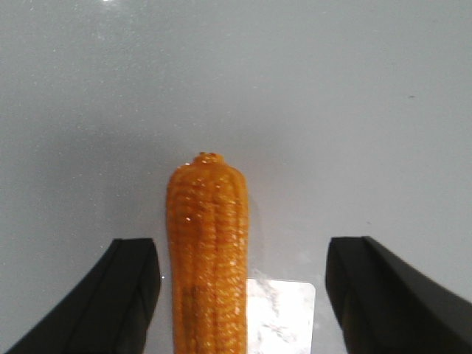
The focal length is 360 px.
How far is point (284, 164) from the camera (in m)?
0.216
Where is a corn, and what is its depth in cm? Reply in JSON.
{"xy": [207, 191], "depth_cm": 17.0}
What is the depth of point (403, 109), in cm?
22.3
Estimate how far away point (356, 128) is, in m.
0.220
